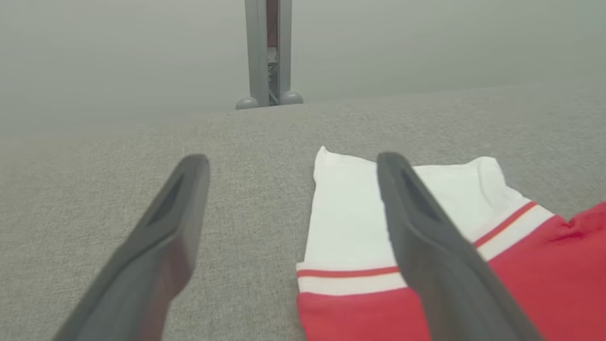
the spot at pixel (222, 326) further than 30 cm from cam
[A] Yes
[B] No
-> [B]
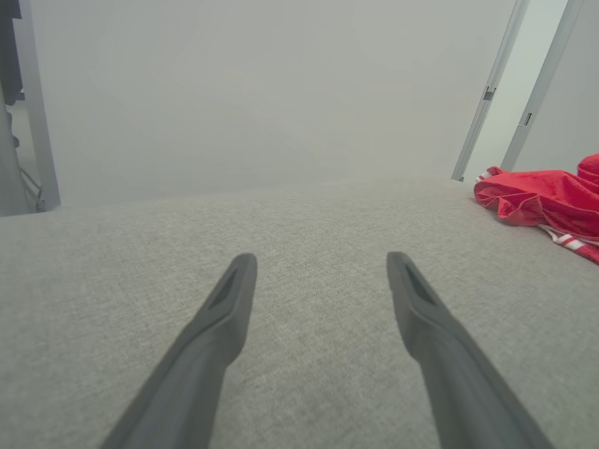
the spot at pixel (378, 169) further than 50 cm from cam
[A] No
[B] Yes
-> [B]
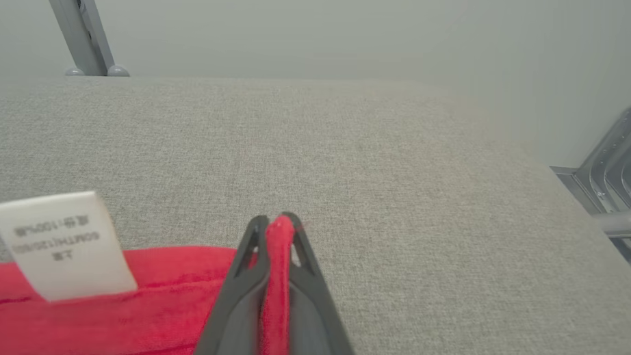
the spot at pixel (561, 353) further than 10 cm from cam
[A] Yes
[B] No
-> [A]
